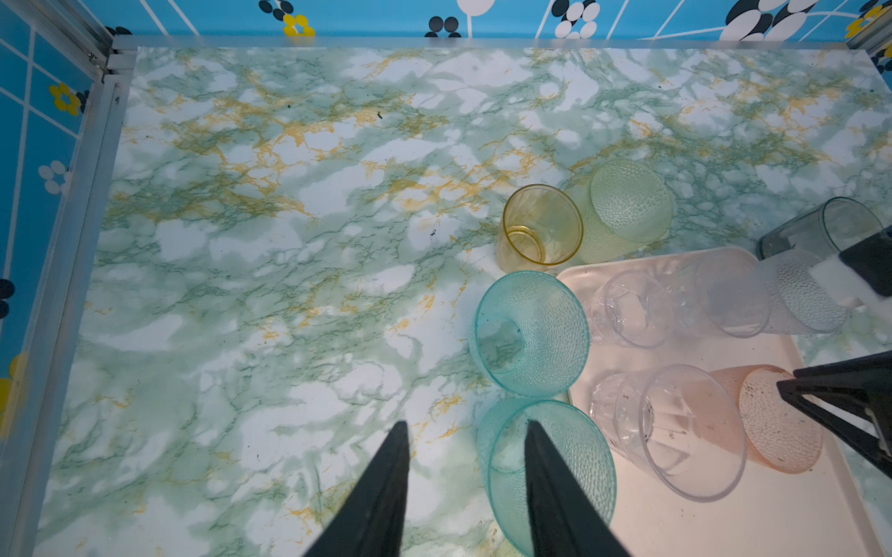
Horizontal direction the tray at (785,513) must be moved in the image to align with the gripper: left.
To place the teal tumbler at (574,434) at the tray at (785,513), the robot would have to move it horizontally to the right in the image.
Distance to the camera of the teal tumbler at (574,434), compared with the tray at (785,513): closer.
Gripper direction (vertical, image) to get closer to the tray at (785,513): down.
